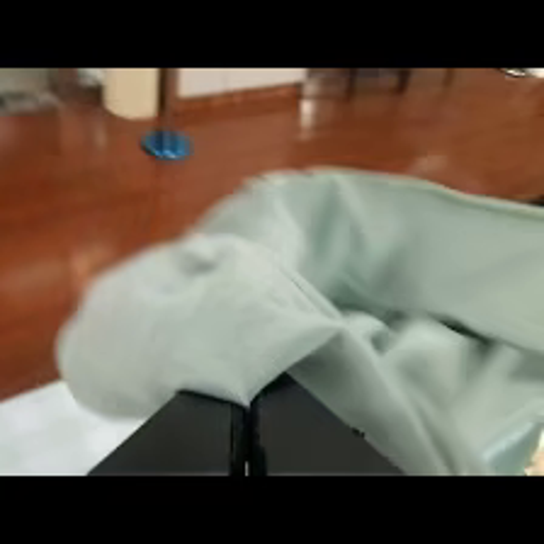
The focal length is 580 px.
If I'm looking through this camera, how far away is pixel (x=71, y=438) (centimetres)? Digits only.

75.5

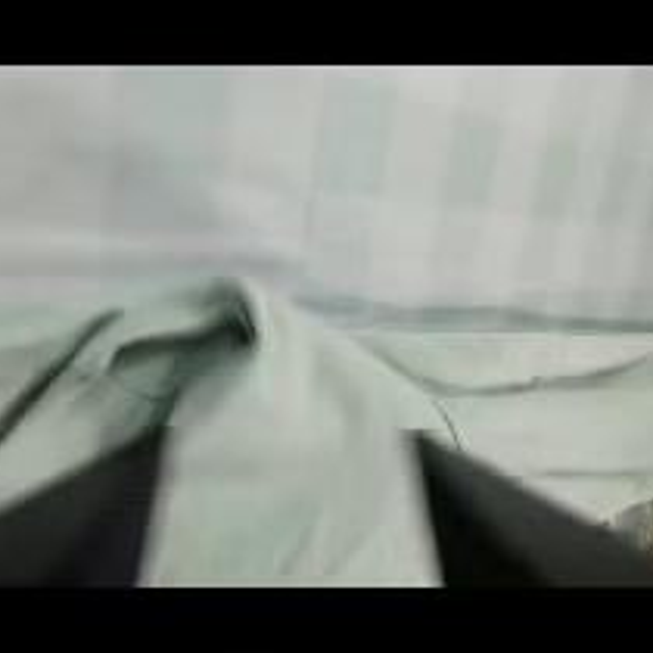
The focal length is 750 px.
If I'm looking through this camera, how far away is pixel (x=520, y=110) (centimetres)? Digits only.

35.1

